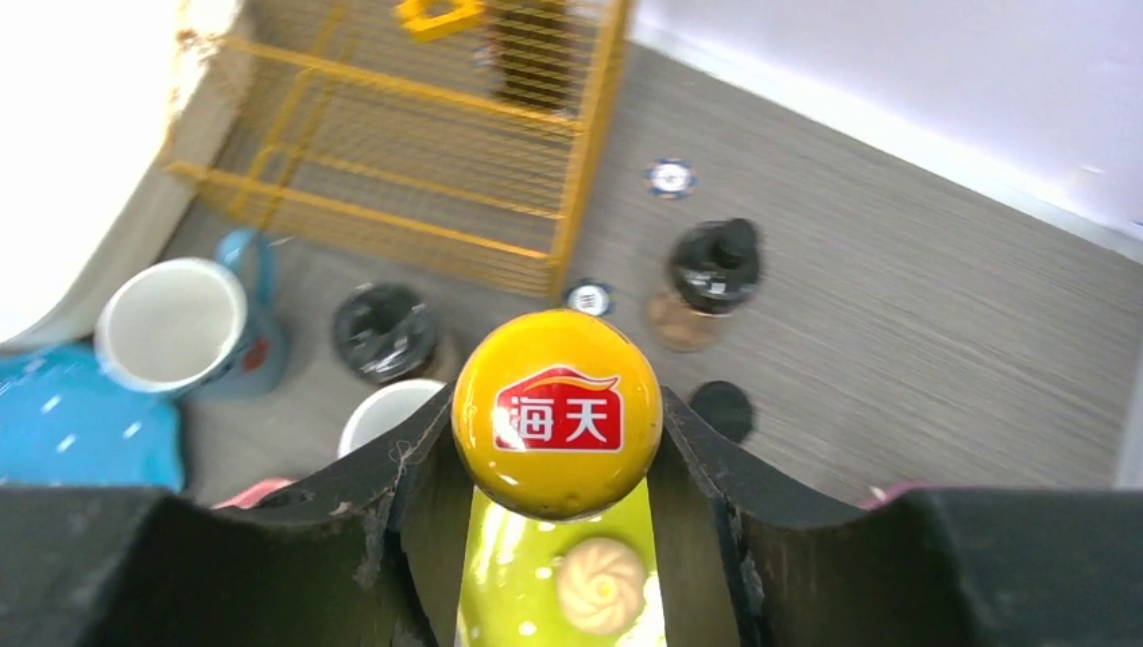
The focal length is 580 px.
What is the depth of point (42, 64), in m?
0.512
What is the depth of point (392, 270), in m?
0.471
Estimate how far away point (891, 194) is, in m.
0.512
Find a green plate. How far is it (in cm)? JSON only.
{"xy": [518, 546], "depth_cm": 40.7}
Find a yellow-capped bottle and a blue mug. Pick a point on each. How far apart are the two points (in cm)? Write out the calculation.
Yellow-capped bottle: at (557, 401), depth ≈ 8.9 cm
Blue mug: at (188, 330), depth ≈ 39.2 cm
Offset across the image ≈ 26.0 cm
Depth offset = 39.2 − 8.9 = 30.3 cm
Straight-line distance = √(offset across the image² + depth offset²) = √(26.0² + 30.3²) = 39.9 cm
